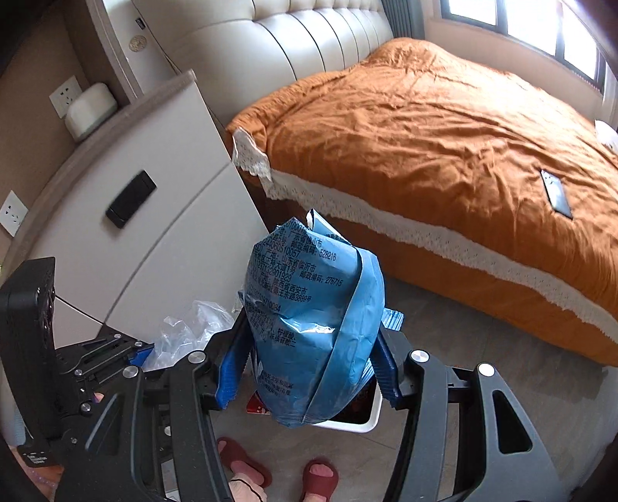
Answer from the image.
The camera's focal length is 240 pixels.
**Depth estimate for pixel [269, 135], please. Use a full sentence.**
The estimated depth of pixel [269, 135] from the camera is 0.563 metres.

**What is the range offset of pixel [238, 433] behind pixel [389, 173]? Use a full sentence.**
The camera's distance to pixel [238, 433] is greater than its distance to pixel [389, 173] by 0.191 metres.

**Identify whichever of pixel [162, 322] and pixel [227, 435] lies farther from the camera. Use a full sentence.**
Between pixel [162, 322] and pixel [227, 435], the greater distance from the camera belongs to pixel [227, 435].

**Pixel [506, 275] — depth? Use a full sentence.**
Relative to the camera, pixel [506, 275] sits at a depth of 0.397 metres.

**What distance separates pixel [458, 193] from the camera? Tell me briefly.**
The photo places pixel [458, 193] at a depth of 0.384 metres.

